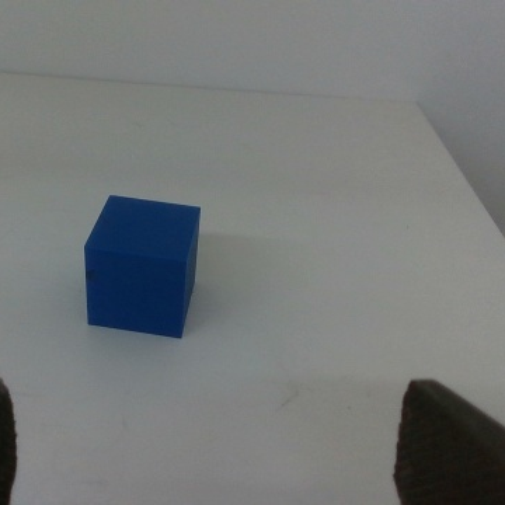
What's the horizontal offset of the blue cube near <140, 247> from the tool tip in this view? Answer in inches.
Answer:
left: 1 inch
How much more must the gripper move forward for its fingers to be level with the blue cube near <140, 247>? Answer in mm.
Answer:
183 millimeters
